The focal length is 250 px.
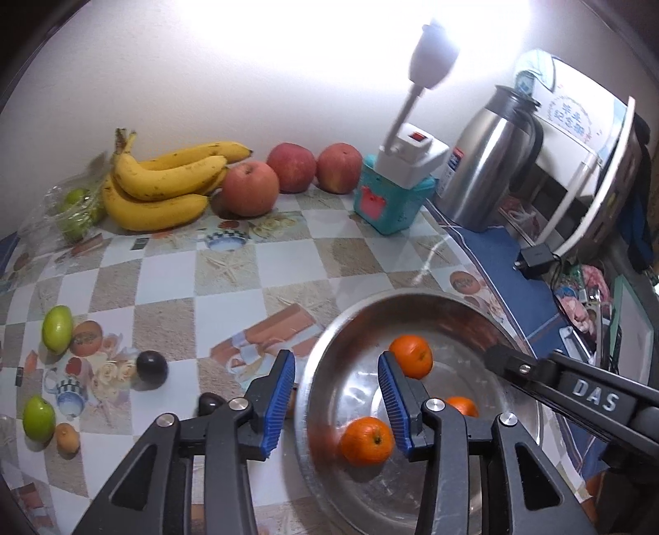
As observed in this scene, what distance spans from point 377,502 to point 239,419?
146 millimetres

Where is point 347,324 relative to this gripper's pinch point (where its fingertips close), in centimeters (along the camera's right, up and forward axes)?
(1.1, 0.8, 6.4)

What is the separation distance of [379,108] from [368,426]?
469 millimetres

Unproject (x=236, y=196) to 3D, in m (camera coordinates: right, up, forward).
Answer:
(-0.113, 0.109, 0.264)

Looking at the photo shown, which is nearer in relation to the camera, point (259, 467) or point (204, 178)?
point (259, 467)

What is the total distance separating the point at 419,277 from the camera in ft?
0.946

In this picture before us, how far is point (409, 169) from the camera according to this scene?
0.758 feet

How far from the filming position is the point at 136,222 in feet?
0.762

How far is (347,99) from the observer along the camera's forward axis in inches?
13.28

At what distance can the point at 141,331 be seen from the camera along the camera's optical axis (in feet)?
0.590

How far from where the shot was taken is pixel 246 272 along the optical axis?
0.797ft

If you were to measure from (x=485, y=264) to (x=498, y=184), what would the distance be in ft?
0.471

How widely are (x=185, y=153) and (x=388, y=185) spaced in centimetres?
26.7

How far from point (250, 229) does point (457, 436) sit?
0.286 m

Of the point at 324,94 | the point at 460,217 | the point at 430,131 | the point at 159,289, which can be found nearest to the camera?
the point at 159,289

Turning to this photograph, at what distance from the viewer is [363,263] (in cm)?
28.3

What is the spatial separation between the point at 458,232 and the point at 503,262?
0.324ft

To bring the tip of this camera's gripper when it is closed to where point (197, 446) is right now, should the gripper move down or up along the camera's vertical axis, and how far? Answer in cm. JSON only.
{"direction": "down", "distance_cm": 1.7}

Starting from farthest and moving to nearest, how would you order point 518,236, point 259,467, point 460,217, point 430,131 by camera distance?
point 518,236, point 430,131, point 460,217, point 259,467

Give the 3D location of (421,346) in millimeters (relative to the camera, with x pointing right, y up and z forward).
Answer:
(70, -45, 193)

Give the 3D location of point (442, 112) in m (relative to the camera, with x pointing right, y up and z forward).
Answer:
(0.226, 0.370, 0.395)

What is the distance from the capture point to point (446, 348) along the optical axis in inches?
9.19

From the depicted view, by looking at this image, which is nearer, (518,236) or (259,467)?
(259,467)

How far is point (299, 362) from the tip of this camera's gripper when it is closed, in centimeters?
7.8

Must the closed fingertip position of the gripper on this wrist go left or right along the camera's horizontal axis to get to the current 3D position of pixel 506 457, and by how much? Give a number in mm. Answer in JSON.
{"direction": "right", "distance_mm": 50}

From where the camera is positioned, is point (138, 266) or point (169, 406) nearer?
point (169, 406)

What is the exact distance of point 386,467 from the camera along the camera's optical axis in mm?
156
